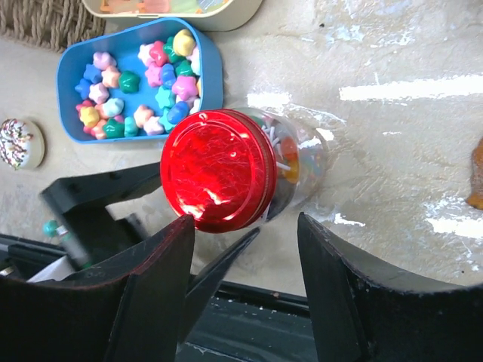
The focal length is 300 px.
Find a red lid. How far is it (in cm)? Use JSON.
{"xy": [219, 166], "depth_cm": 14.5}
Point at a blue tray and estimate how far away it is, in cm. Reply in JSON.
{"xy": [121, 44], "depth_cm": 29.9}
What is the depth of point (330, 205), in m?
0.253
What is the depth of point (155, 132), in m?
0.299
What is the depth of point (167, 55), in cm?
28.4
